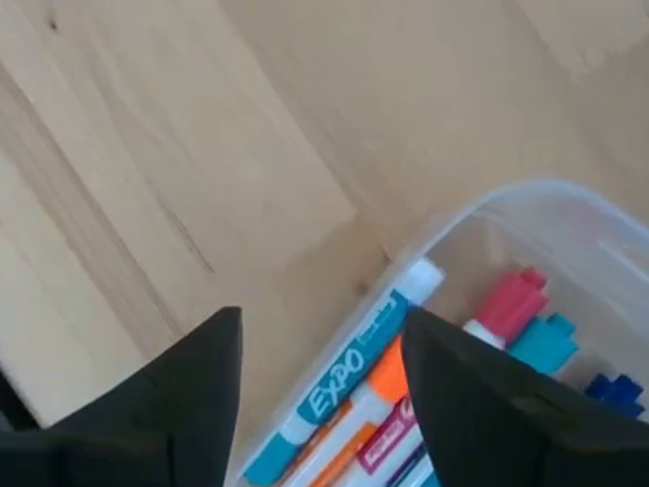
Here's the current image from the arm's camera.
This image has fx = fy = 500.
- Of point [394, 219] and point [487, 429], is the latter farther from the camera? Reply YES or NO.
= NO
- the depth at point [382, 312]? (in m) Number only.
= 0.193
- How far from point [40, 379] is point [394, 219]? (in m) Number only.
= 0.184
